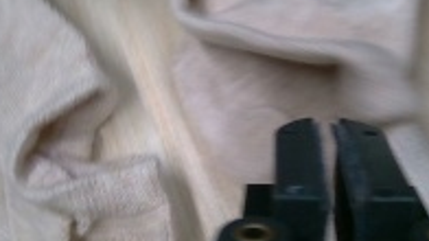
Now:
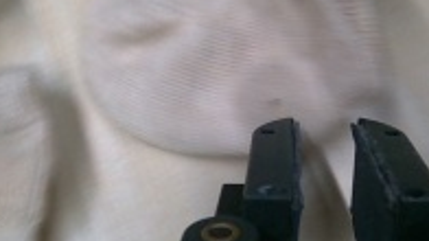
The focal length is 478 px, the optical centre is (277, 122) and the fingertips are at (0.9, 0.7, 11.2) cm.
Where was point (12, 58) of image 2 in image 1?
[132, 146]
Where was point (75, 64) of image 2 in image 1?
[186, 150]
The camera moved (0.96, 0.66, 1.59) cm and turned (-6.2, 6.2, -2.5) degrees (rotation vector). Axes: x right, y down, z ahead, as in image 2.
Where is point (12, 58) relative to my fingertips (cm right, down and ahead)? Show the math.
In image 1: (132, 146)
Lens distortion: small
Without the rotation = (132, 146) rotated by (6.2, -6.2, 2.5) degrees = (73, 86)
Parallax in x = 73 - 12 = 61 px
Pixels from centre = 73 - 277 = -204 px
Depth = (focal length * move right - pixels from centre * move ahead) / parallax = (478 * 0.96 - (-204) * 1.59) / 61 = (458.88 - (-324.36)) / 61 = 783.24 / 61 = 12.8 cm
Right of the camera = (x - centre x) * depth / focal length = (12 - 277) * 12.8 / 478 = -7.1 cm
Down from the camera = (y - centre y) * depth / focal length = (58 - 122) * 12.8 / 478 = -1.7 cm
Offset = (right, down, depth) - fingertips = (-7.1, -1.7, 12.8) - (0.9, 0.7, 11.2) = (-8.0, -2.4, 1.6) cm
Would the fingertips close on that exact spot? no
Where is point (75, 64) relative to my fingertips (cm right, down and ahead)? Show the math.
In image 1: (186, 150)
Lens distortion: small
Without the rotation = (186, 150) rotated by (6.2, -6.2, 2.5) degrees = (131, 93)
Parallax in x = 131 - 75 = 56 px
Pixels from centre = 131 - 277 = -146 px
Depth = (focal length * move right - pixels from centre * move ahead) / parallax = (478 * 0.96 - (-146) * 1.59) / 56 = (458.88 - (-232.14)) / 56 = 691.02 / 56 = 12.3 cm
Right of the camera = (x - centre x) * depth / focal length = (75 - 277) * 12.3 / 478 = -5.2 cm
Down from the camera = (y - centre y) * depth / focal length = (64 - 122) * 12.3 / 478 = -1.5 cm
Offset = (right, down, depth) - fingertips = (-5.2, -1.5, 12.3) - (0.9, 0.7, 11.2) = (-6.1, -2.2, 1.1) cm
Would the fingertips close on that exact spot? no
